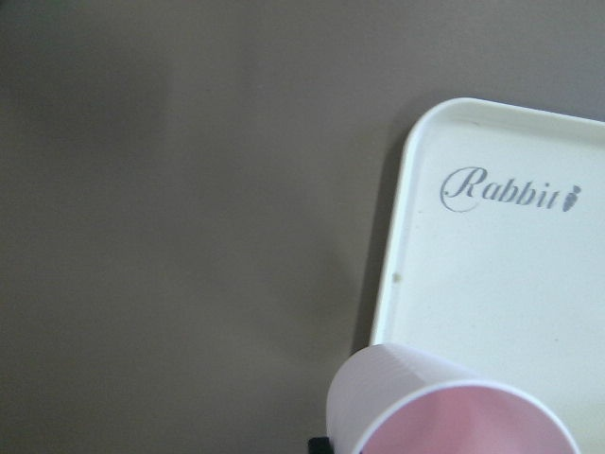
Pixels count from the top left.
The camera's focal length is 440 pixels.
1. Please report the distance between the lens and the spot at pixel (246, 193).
247 mm
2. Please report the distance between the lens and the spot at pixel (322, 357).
257 mm
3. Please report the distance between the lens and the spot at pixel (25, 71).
231 mm
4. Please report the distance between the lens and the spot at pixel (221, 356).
251 mm
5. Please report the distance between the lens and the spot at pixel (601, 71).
266 mm
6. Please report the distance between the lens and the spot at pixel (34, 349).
239 mm
